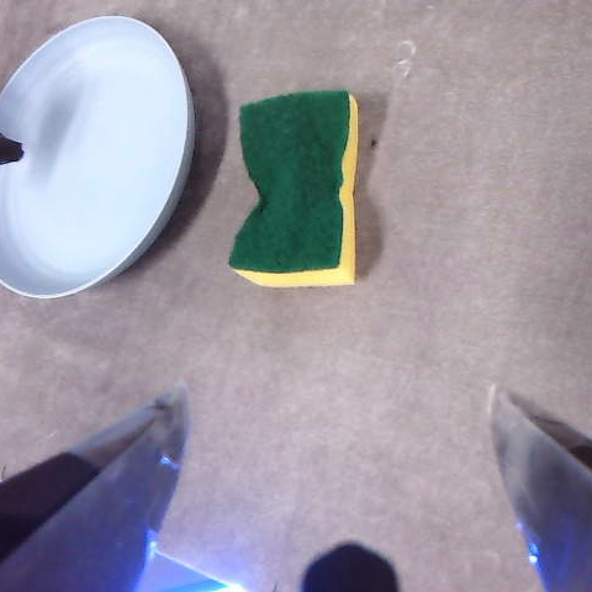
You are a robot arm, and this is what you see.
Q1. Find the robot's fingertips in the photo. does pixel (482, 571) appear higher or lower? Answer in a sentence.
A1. Pixel (482, 571) is lower in the photo.

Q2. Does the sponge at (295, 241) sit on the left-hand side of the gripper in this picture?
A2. yes

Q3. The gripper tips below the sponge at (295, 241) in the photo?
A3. Yes.

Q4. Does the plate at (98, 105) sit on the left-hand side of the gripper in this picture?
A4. yes

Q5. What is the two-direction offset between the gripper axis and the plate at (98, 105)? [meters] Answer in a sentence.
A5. To center the plate at (98, 105) on the tool axis, the gripper moves 0.174 m to the left and 0.054 m up.

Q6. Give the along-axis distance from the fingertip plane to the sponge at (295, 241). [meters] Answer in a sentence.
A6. In the pointing direction, the distance still to close between the jaws and the sponge at (295, 241) is 0.160 m.

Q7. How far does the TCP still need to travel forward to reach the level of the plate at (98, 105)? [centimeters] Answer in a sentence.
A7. Counting only the direction the gripper points, the plate at (98, 105) is ahead of the jaw tips by 30.9 cm.

